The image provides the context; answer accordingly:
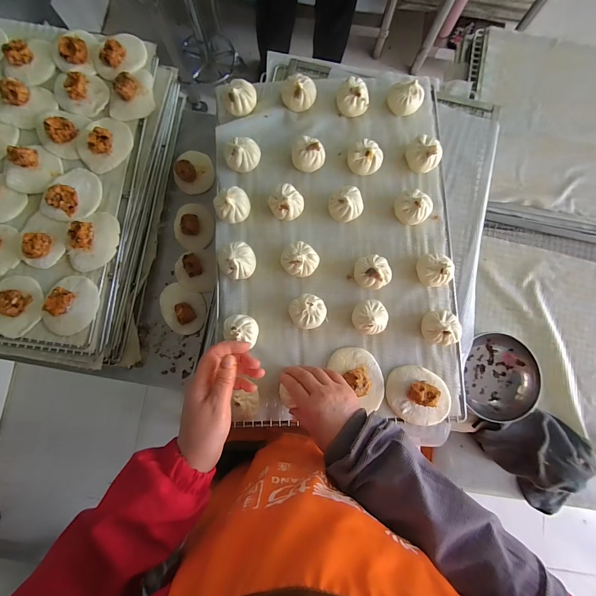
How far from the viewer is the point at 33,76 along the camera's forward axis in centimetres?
54.8

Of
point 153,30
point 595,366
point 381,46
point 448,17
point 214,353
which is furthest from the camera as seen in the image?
point 381,46

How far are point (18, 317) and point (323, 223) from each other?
0.542 metres

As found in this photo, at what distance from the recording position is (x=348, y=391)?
1.309 feet

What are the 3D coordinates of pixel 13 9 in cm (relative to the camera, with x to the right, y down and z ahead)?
(-62.4, -63.2, 65.0)

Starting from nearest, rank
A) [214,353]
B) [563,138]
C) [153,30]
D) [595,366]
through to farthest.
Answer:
[214,353] → [595,366] → [563,138] → [153,30]

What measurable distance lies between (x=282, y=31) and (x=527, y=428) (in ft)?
4.795

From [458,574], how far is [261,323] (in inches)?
14.48

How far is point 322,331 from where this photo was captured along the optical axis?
1.562 feet

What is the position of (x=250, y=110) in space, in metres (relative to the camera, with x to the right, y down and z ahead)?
(-0.082, -0.321, 0.511)

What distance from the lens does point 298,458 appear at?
1.269 ft

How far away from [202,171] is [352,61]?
4.751 ft

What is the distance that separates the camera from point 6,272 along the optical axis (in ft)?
1.689

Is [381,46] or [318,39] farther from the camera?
[381,46]

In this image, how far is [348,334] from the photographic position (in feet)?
1.561

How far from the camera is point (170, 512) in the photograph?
0.867 ft

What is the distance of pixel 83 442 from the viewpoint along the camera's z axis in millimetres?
1496

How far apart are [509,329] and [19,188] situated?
940mm

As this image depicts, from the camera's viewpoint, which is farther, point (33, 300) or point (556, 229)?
point (556, 229)

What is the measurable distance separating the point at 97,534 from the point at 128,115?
64.0 cm

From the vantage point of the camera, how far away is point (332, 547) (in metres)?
0.227

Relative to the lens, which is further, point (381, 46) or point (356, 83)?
point (381, 46)

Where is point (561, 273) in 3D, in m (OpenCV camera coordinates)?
(0.517, -0.046, 0.584)
